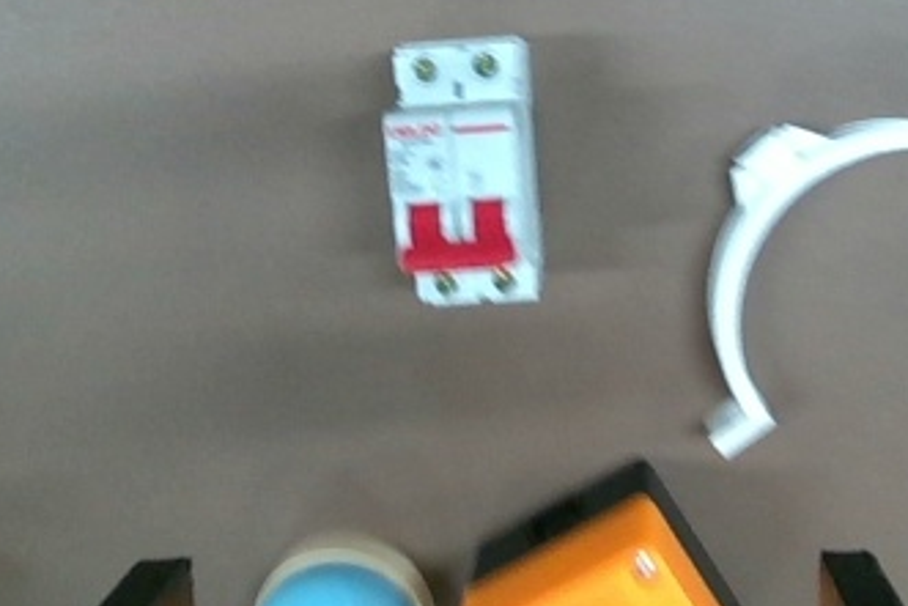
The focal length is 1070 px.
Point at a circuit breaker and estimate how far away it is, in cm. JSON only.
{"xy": [462, 171], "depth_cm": 29.3}
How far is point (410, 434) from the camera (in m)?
0.374
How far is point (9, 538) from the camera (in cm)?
38.7
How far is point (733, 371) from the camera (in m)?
0.347
